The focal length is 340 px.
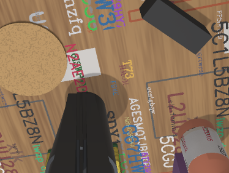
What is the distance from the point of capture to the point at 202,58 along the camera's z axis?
1.242ft

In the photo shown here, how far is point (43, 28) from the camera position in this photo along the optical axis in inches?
13.71

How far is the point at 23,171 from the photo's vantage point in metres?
0.46

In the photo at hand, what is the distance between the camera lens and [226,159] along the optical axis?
1.219 ft

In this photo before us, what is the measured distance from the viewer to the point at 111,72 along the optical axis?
1.259ft

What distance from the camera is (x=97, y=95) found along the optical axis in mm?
399

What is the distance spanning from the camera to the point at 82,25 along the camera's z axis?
1.157ft

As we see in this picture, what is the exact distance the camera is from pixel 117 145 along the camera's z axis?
0.44 m

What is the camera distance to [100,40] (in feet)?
1.19
